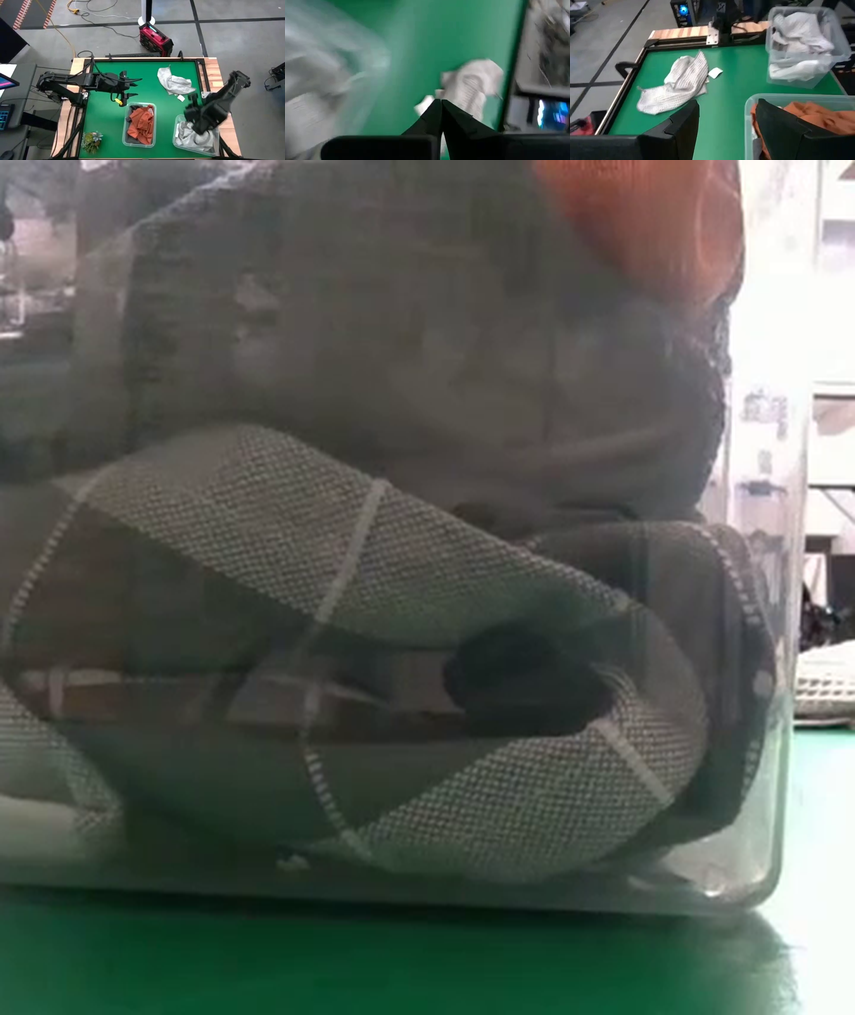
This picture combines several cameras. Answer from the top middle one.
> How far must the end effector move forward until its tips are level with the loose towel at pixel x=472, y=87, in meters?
0.250 meters.
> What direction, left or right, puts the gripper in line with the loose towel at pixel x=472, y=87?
Right.
